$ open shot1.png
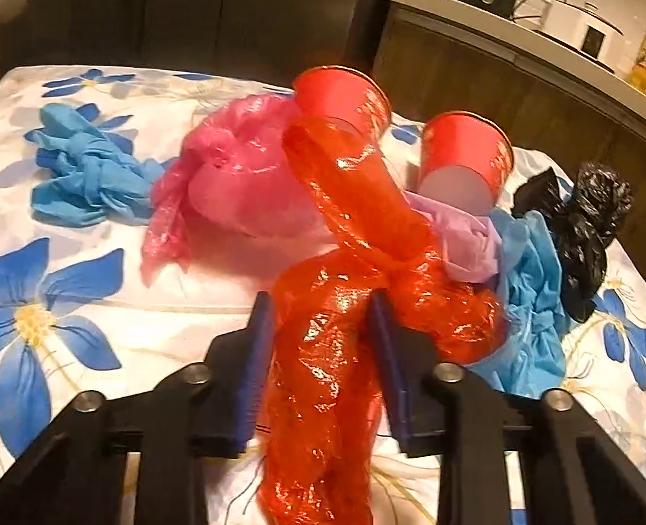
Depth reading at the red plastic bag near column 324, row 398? approx. 11.4 cm
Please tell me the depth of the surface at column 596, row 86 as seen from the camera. approx. 57.4 cm
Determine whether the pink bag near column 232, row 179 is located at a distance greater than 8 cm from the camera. yes
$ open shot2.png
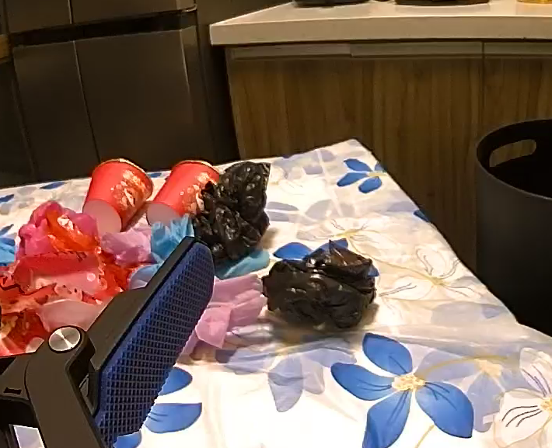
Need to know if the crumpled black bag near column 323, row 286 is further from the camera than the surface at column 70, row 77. no
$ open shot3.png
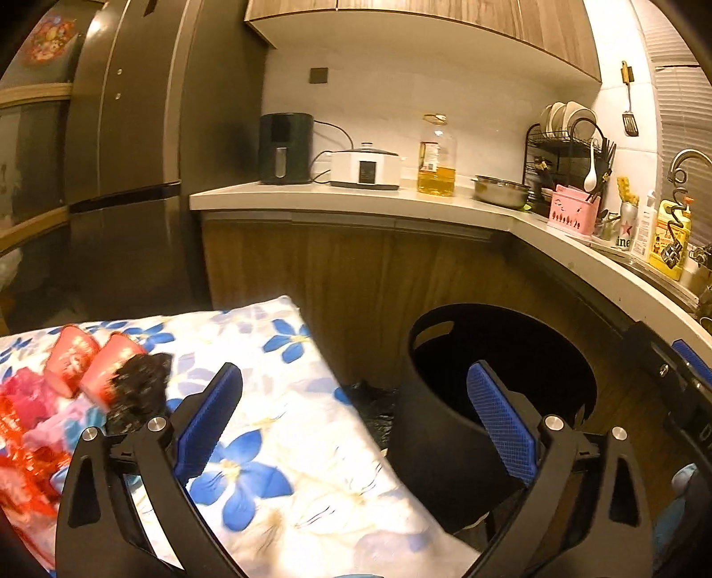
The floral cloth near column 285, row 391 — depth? approx. 29.2 cm
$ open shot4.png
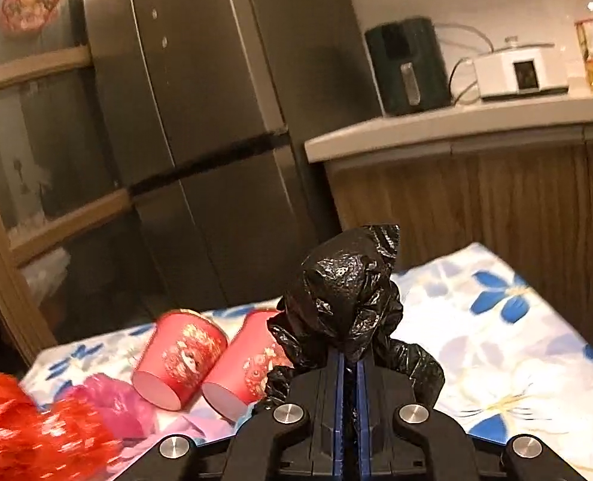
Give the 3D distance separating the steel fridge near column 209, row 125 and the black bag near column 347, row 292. approx. 83.9 cm
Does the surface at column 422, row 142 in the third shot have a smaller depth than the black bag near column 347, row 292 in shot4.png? no
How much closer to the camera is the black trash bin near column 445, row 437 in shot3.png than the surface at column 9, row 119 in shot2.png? 122.0 cm
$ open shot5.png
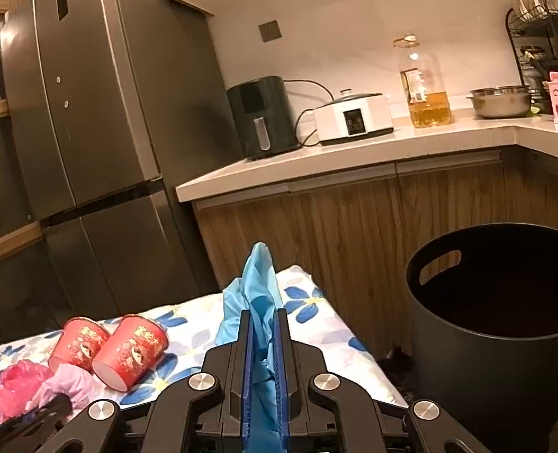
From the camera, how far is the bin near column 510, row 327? approx. 33.9 cm
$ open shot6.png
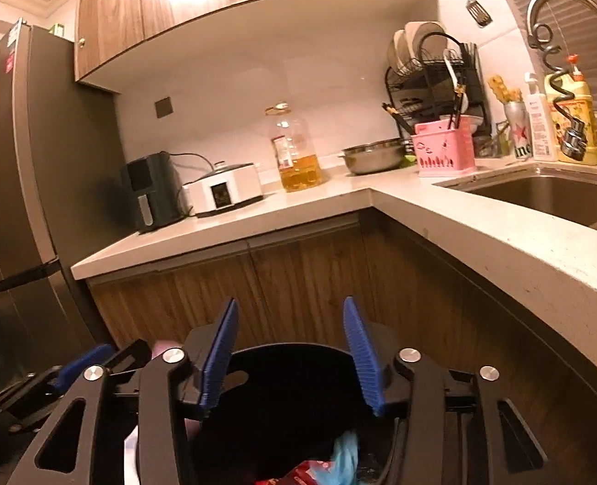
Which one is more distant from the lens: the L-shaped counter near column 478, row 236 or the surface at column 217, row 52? the surface at column 217, row 52
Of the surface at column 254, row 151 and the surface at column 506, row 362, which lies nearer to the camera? the surface at column 506, row 362
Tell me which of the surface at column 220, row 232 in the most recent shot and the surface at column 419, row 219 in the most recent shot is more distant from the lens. the surface at column 220, row 232 in the most recent shot
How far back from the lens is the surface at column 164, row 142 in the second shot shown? approx. 114.8 cm
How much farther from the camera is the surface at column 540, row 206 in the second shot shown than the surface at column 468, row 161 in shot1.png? 14.5 cm
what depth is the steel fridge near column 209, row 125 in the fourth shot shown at approx. 86.5 cm
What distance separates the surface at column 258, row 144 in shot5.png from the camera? approx. 113.4 cm
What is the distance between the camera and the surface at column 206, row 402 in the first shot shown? approx. 7.5 cm
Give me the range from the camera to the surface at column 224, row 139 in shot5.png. approx. 130.2 cm
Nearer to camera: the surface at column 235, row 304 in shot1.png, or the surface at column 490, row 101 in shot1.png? the surface at column 235, row 304 in shot1.png
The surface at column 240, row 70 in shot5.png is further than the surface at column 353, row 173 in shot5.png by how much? approx. 52.5 cm
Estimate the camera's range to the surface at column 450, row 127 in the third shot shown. approx. 106.7 cm
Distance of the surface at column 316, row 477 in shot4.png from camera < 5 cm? no
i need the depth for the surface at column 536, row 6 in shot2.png approx. 92.1 cm
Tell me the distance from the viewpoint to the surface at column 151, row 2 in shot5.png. approx. 89.5 cm
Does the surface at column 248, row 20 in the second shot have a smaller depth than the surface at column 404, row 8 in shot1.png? no
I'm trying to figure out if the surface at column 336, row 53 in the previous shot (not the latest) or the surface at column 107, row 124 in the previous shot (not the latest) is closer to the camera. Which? the surface at column 107, row 124 in the previous shot (not the latest)
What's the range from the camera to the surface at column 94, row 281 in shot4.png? approx. 121.0 cm
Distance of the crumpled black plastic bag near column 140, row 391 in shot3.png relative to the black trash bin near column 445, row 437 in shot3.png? approx. 24.4 cm
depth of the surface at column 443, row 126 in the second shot approx. 99.1 cm
